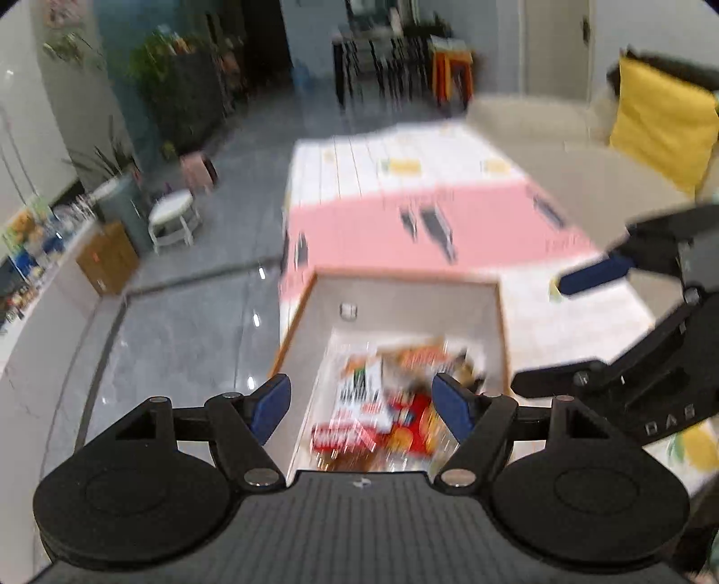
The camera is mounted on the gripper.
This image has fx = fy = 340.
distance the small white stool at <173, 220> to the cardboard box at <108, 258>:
1.3 feet.
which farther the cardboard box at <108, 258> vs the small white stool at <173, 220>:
The small white stool.
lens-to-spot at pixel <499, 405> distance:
0.3 feet.
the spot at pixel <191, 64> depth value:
7.5 feet.
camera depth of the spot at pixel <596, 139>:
3.1 feet.
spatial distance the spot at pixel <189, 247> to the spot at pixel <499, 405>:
5.2 feet.
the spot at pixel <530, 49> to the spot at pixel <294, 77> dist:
10.8 feet.
